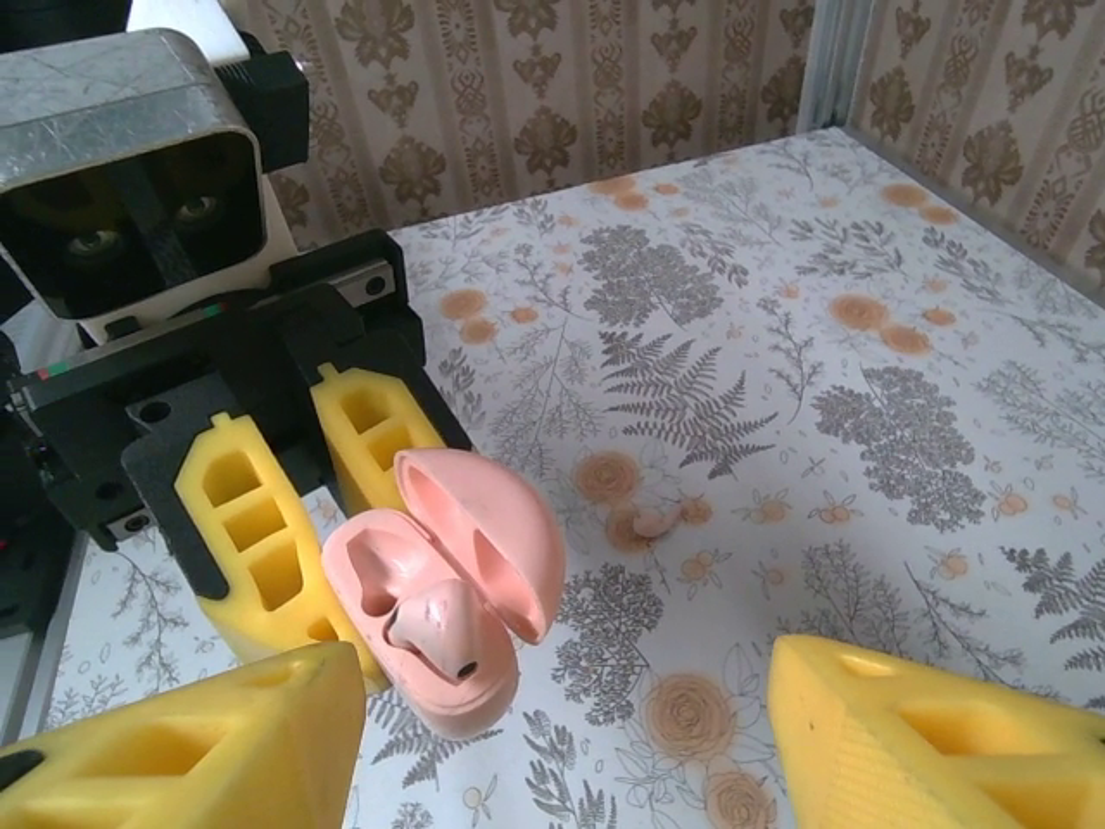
Operator: If both sat the same distance from one lamp, which of the orange printed rose at (x=688, y=712) or the earbud at (x=435, y=622) would cast the smaller shadow?
Robot: the earbud
Operator: Is pulling the orange printed rose at (x=688, y=712) to the right in the photo a way to move it away from the earbud at (x=435, y=622)?
Robot: yes
Operator: True or false: from the camera, it is false that the orange printed rose at (x=688, y=712) is right of the earbud at (x=435, y=622)?
Robot: false
Operator: Would an on-camera flash light the orange printed rose at (x=688, y=712) more strongly than the earbud at (x=435, y=622)?
Robot: no
